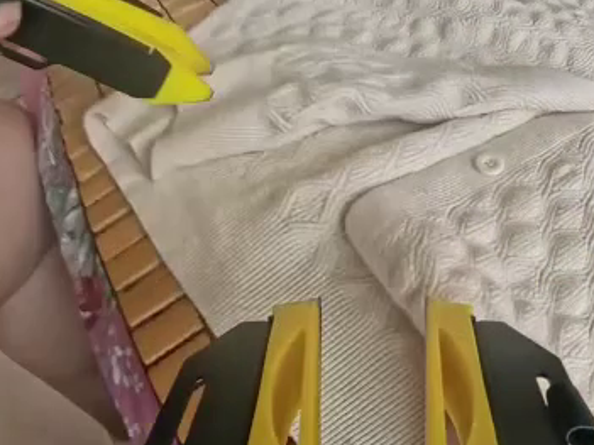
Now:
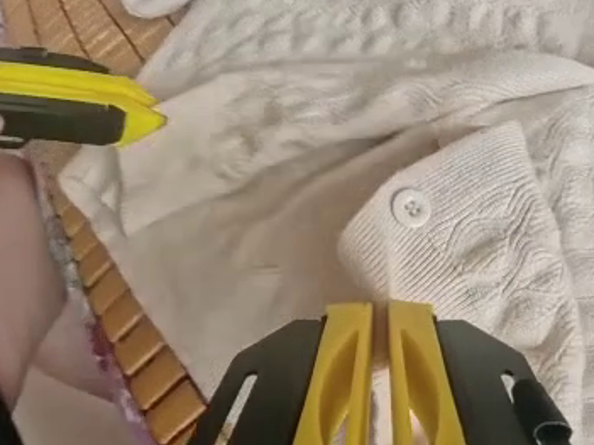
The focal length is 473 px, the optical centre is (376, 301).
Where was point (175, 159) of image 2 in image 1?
[215, 115]
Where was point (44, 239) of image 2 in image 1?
[37, 191]
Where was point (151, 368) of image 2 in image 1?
[162, 319]
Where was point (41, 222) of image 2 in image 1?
[36, 173]
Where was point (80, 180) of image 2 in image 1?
[105, 122]
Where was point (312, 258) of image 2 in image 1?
[354, 221]
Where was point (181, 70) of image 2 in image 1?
[228, 40]
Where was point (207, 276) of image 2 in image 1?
[242, 226]
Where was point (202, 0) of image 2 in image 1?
out of view
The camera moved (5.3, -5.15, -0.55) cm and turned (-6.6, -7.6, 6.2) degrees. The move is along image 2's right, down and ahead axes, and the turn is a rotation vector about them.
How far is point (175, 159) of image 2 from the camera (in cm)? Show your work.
Match in image 1: (215, 115)
Lens distortion: too large to triangulate
Estimated depth ≈ 29.4 cm
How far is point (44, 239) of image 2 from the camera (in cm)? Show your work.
Match in image 1: (37, 191)
Lens distortion: too large to triangulate
Estimated depth ≈ 36.7 cm
